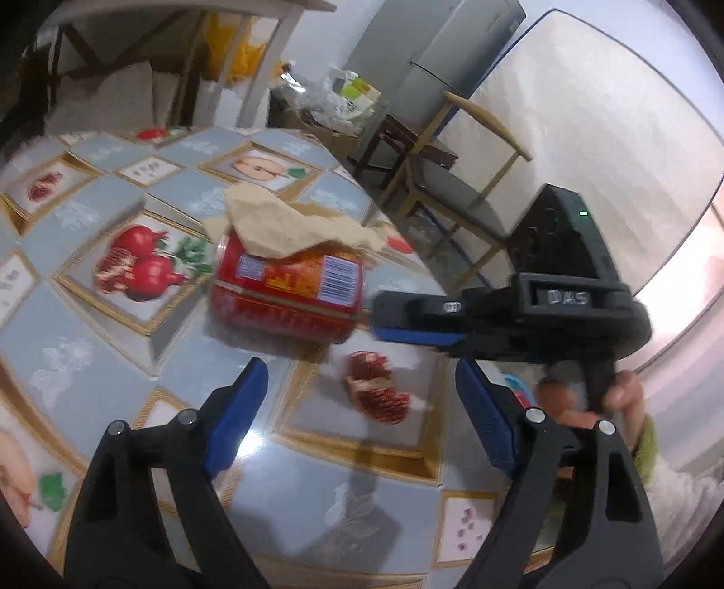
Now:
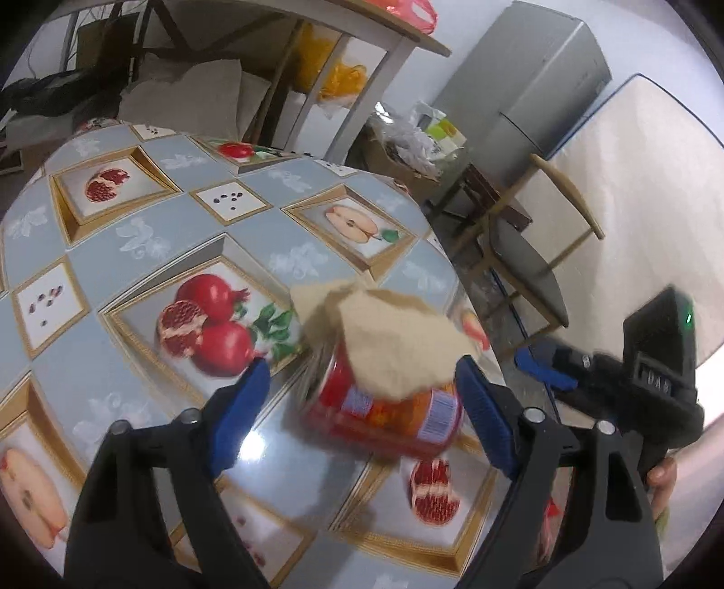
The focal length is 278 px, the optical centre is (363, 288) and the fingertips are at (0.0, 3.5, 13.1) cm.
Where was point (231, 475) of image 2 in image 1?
[164, 385]
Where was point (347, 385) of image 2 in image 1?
[238, 256]
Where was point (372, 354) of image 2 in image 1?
[253, 221]
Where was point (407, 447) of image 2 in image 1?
[314, 317]
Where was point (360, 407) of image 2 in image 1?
[252, 272]
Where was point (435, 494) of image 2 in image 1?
[378, 388]
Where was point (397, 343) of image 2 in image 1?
[277, 211]
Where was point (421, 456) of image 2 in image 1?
[337, 332]
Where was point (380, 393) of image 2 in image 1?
[267, 254]
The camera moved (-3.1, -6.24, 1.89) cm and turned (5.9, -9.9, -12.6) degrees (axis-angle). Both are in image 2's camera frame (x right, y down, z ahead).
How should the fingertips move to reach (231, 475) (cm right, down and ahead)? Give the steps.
In image 1: (164, 385)
Lens distortion: too large to triangulate
Depth by eye ~ 12.1 cm
Right of the camera ~ -7.7 cm
Down from the camera ~ 10.9 cm
Offset = (right, down, depth) - fingertips = (-7.7, 10.9, 12.1) - (0.0, 3.5, 13.1) = (-7.7, 7.4, -1.0) cm
Would closing now pinch that exact spot? no
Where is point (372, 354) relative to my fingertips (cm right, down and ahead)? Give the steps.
In image 1: (253, 221)
Lens distortion: small
With the camera's turn undone = (253, 221) rotated by (-5.9, 9.9, 12.6) degrees = (320, 237)
Disparity in y = 237 - 354 = -117 px
Pixels from centre = 237 - 288 = -51 px
Depth = (focal length * move down - pixels from centre * move ahead) / disparity = (278 * (-6.24) - (-51) * 1.89) / (-117) = (-1734.72 - (-96.39)) / (-117) = -1638.33 / (-117) = 14.0 cm
Right of the camera = (x - centre x) * depth / focal length = (372 - 363) * 14.0 / 278 = 0.5 cm
Down from the camera = (y - centre y) * depth / focal length = (354 - 288) * 14.0 / 278 = 3.3 cm
Offset = (right, down, depth) - fingertips = (0.5, 3.3, 14.0) - (0.0, 3.5, 13.1) = (0.5, -0.2, 0.9) cm
Would closing now pinch that exact spot? maybe
